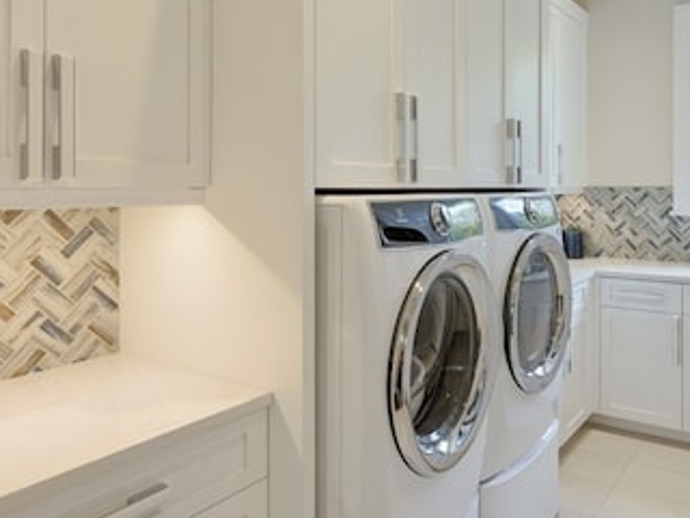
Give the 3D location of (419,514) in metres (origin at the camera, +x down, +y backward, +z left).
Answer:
(0.64, -1.64, -0.20)

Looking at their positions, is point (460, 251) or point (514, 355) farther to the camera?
point (514, 355)

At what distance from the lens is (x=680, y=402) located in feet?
9.85

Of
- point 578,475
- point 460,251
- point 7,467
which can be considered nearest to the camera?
point 7,467

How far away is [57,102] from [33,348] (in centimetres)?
76

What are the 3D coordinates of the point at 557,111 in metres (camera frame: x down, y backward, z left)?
(-0.83, -3.23, -1.19)

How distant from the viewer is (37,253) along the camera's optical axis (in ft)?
5.74

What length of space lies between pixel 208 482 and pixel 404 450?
0.45 m

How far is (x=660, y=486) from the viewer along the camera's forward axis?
8.94 feet

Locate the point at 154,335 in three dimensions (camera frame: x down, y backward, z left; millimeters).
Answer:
(197, -1812, 502)

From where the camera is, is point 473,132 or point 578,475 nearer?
point 473,132

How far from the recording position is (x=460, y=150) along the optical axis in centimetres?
193

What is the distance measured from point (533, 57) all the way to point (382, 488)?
5.67 feet

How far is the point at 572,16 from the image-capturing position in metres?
3.37

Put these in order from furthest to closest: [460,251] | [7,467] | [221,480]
1. [460,251]
2. [221,480]
3. [7,467]

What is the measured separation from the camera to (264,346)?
4.99ft

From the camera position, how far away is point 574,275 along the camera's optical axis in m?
3.06

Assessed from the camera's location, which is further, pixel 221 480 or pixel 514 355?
pixel 514 355

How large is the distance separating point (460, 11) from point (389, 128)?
55cm

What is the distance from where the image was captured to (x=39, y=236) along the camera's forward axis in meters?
1.75

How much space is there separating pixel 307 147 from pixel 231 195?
0.82ft

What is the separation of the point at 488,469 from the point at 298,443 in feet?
2.75

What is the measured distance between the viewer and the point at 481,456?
6.28 ft
